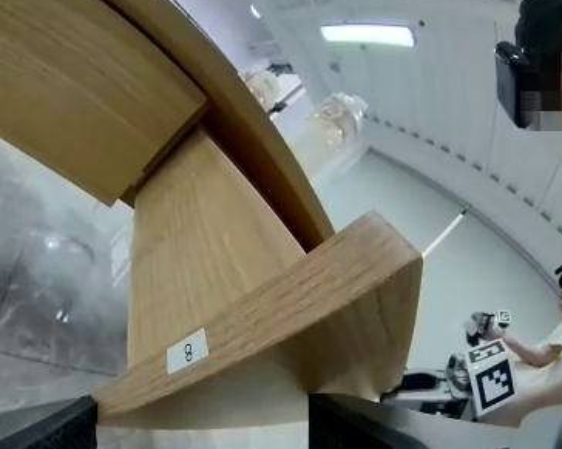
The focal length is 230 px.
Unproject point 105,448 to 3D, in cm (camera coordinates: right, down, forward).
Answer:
(-24.6, 33.6, 17.9)

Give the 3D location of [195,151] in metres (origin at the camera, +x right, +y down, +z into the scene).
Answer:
(-0.060, -0.056, 0.167)

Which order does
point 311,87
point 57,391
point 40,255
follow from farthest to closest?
point 311,87, point 40,255, point 57,391

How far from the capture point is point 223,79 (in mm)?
138

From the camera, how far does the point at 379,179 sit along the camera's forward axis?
3.60 meters

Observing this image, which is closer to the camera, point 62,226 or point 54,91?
point 54,91

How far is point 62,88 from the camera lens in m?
0.10

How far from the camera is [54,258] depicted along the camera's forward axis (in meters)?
0.38

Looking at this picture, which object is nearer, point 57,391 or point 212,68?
point 212,68

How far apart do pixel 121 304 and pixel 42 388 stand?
321 millimetres

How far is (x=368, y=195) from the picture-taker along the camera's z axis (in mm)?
3527

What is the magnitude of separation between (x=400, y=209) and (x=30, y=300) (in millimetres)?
3651

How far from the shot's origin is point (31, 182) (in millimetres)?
488

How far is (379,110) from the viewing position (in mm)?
3590

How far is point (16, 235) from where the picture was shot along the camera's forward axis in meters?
0.32

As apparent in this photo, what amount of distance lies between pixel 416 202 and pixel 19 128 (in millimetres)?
3685

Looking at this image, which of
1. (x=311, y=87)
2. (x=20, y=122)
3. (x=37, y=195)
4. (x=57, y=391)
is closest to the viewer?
(x=20, y=122)

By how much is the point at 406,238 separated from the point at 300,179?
323.6 centimetres

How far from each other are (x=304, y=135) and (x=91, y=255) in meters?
0.62

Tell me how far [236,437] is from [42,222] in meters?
0.80

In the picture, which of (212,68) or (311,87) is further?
(311,87)

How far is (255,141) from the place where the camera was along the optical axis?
17.8 cm

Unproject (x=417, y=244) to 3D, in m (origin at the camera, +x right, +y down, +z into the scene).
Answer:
(1.701, 0.180, 2.926)
